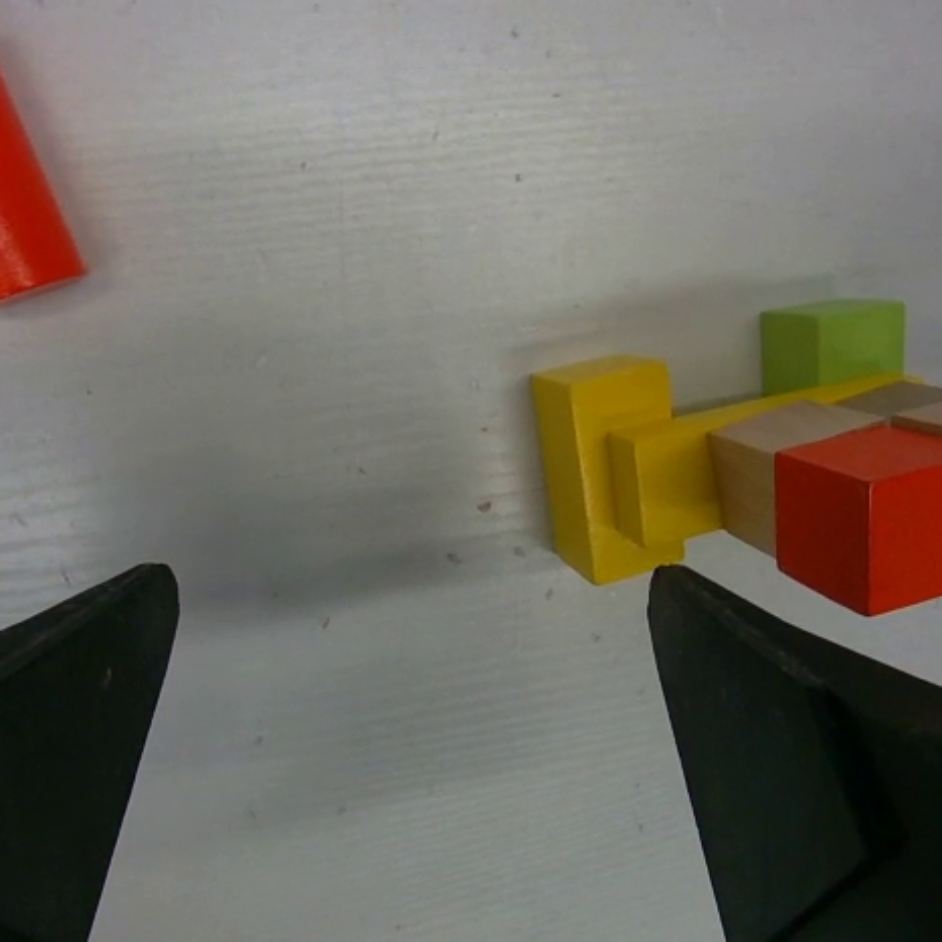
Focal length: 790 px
Q: Keeping the yellow block near x=597, y=476 visible while masking the green block near x=831, y=340, from which side of the image should a card slide in: right or left?
A: right
Q: If you number the objects in this photo along a horizontal line so that the yellow block near x=597, y=476 gets a larger number than the red cube near x=880, y=516, do you start counting from the right or left?
A: right
